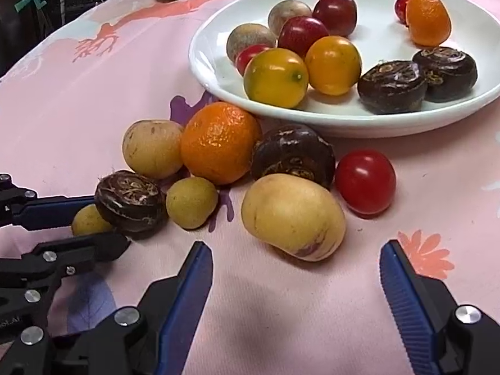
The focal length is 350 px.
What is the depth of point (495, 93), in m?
0.173
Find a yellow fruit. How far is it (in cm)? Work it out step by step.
Location: (293, 216)
Endpoints: (246, 191), (343, 239)
Size in the image = √((343 − 246)² + (239 − 191)²) = 108 px
True size ≈ 4.5 cm
Depth = focal length × true size / size in the image = 350 × 4.5 / 108 = 14.6 cm
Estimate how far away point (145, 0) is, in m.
0.472
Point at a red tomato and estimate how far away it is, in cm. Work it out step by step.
Location: (365, 181)
Endpoints: (348, 152), (385, 211)
Size in the image = √((385 − 348)² + (211 − 152)²) = 70 px
True size ≈ 3.4 cm
Depth = focal length × true size / size in the image = 350 × 3.4 / 70 = 17.0 cm
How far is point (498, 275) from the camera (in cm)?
13.7
